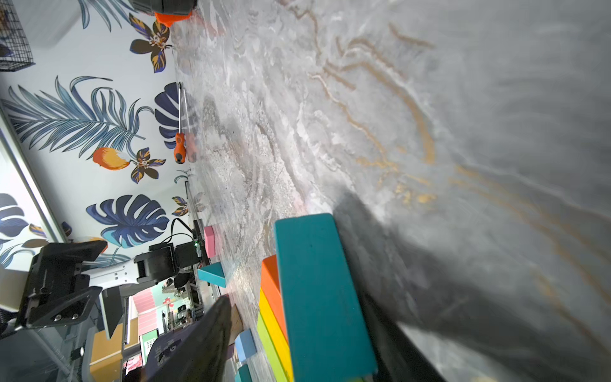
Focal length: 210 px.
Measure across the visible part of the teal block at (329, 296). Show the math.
True size ≈ 2.8 cm
Opposite edges: (283, 304), (355, 293)
Apparent size = sqrt((355 - 283)^2 + (304 - 293)^2) = 73 px
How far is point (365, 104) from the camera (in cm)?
7.7
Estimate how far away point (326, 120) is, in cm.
9.6
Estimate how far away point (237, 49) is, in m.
0.168
